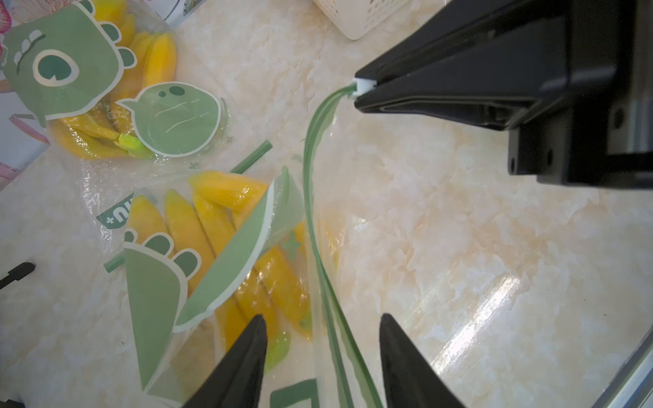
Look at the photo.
Pointing the fingers straight at the yellow banana at <162, 60> calls for a shift of 23.9 cm left and 10.6 cm up.
The gripper is lined up with the white basket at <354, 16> once it moves 3.9 cm right and 14.8 cm up.
Only counting the approach direction, the yellow banana at <162, 60> is forward of the fingertip plane by 32.7 cm.
The forward offset of the white basket from the gripper's fingertips along the gripper's pointing direction is 28.2 cm.
